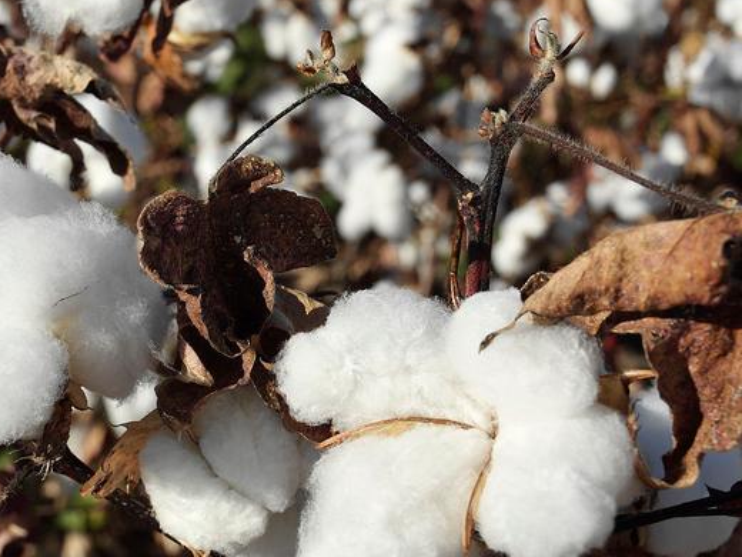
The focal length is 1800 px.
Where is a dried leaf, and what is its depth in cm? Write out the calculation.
Pixel: (652, 274)
Opposite edges: (524, 306), (741, 254)
Apparent span = sqrt((741 - 524)**2 + (306 - 254)**2) = 223 px
Physical span ~ 4.1 cm
Distance from the camera = focal length * physical span / apparent span = 1800 * 4.1 / 223 = 33.1 cm
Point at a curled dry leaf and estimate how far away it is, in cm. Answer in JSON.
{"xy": [34, 96], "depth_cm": 46.8}
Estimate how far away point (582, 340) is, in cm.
34.8
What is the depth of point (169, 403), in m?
0.372
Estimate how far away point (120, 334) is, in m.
0.376
